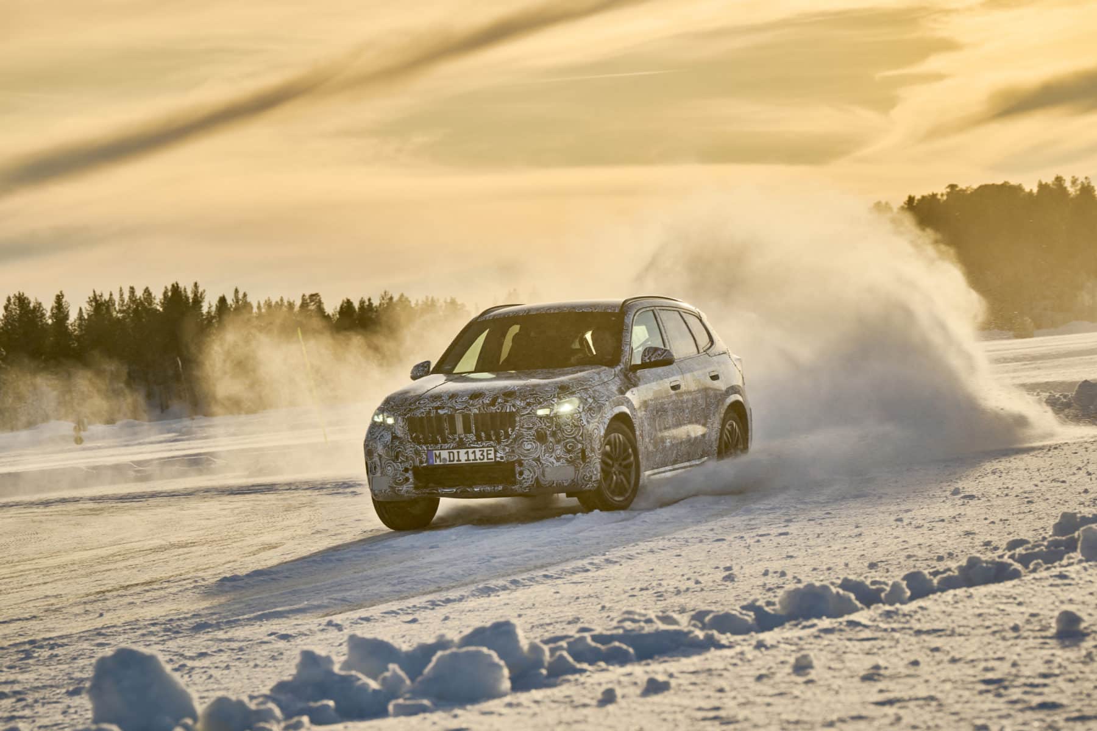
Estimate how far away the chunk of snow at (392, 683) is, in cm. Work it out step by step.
Edge pixels: (383, 672), (405, 693)
True size ≈ 11.2 cm
Size in the image = √((405 − 383)² + (693 − 672)²) = 30 px
Focal length ≈ 2670 px
Depth = focal length × true size ÷ size in the image = 2670 × 11.2 ÷ 30 = 996.8 cm
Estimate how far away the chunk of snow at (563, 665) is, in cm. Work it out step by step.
Edge pixels: (545, 669), (585, 669)
True size ≈ 15.2 cm
Size in the image = 585 − 545 = 40 px
Depth = focal length × true size ÷ size in the image = 2670 × 15.2 ÷ 40 = 1014.6 cm
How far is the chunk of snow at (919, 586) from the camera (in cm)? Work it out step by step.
Edge pixels: (907, 588), (933, 578)
True size ≈ 13.1 cm
Size in the image = √((933 − 907)² + (588 − 578)²) = 28 px
Depth = focal length × true size ÷ size in the image = 2670 × 13.1 ÷ 28 = 1249.2 cm
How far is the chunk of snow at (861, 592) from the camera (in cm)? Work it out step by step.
Edge pixels: (839, 583), (882, 600)
True size ≈ 21.4 cm
Size in the image = √((882 − 839)² + (600 − 583)²) = 46 px
Depth = focal length × true size ÷ size in the image = 2670 × 21.4 ÷ 46 = 1242.1 cm
